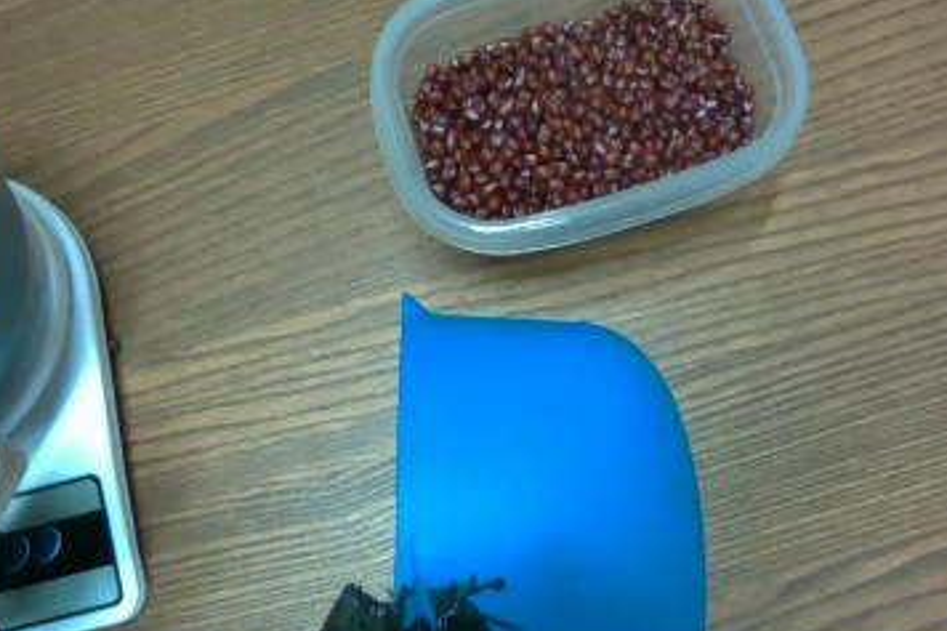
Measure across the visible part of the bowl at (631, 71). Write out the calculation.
Real size: about 16.2 cm
Edge pixels: (383, 155), (789, 19)
Size in the image = sqrt((789 - 383)^2 + (155 - 19)^2) = 428 px
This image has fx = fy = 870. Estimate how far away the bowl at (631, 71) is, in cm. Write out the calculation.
Distance = focal length * real size / size in the image = 870 * 16.2 / 428 = 32.9 cm
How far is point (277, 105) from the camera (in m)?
0.424
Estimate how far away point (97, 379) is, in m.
0.376
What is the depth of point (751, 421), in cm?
36.0
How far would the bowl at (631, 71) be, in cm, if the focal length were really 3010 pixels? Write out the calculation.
Distance = focal length * real size / size in the image = 3010 * 16.2 / 428 = 113.9 cm
